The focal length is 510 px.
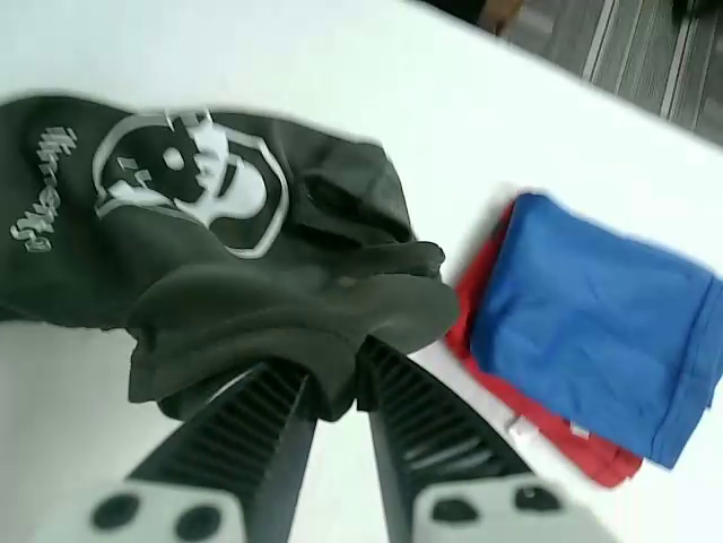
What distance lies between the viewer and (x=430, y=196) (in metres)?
0.375

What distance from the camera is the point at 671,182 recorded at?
41.6 centimetres

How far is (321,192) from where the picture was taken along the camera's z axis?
320mm

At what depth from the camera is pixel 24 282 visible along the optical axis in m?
0.285

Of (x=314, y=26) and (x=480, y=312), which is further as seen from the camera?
(x=314, y=26)

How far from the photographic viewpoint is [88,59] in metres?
0.359

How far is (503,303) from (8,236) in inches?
11.44

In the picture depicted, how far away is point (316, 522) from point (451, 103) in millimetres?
311

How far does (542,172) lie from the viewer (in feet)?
1.301

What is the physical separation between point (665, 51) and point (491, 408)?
1.397 m

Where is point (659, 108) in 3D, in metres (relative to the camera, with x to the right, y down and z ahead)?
(0.723, -0.415, 1.294)

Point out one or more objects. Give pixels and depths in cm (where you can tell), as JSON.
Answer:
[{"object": "black shirt", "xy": [227, 250]}, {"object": "folded blue shirt", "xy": [588, 318], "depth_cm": 32.8}, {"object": "red shirt", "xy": [531, 413], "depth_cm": 33.4}]

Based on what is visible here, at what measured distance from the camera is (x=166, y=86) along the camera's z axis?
0.363 metres

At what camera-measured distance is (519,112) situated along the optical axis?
1.334ft

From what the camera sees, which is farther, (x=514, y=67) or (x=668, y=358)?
(x=514, y=67)

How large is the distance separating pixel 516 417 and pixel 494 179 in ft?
0.572

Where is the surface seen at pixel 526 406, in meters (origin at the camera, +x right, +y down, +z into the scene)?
(0.100, 0.088, 0.333)

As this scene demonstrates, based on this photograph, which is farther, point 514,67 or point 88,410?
point 514,67
